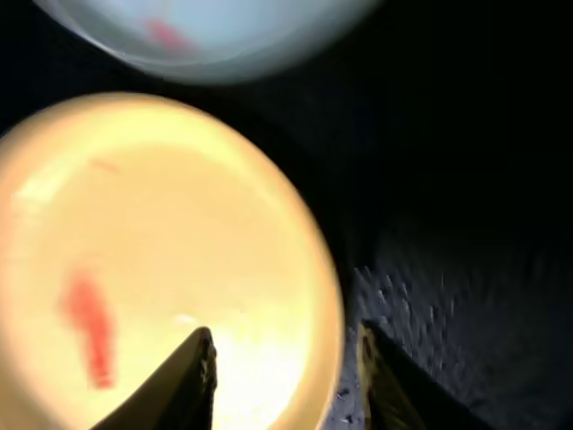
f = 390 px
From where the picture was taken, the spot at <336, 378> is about 6.3 inches away.
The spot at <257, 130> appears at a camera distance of 6.6 inches.
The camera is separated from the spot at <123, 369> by 7.1 inches.
